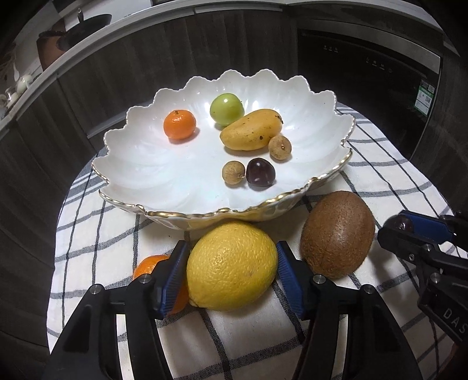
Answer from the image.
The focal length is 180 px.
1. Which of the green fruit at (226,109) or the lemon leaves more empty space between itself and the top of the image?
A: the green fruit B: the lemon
B
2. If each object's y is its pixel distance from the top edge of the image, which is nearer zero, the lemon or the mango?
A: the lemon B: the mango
B
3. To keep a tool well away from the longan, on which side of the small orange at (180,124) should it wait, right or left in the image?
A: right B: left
B
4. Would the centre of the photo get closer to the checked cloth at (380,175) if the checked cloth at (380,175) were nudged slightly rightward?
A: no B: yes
A
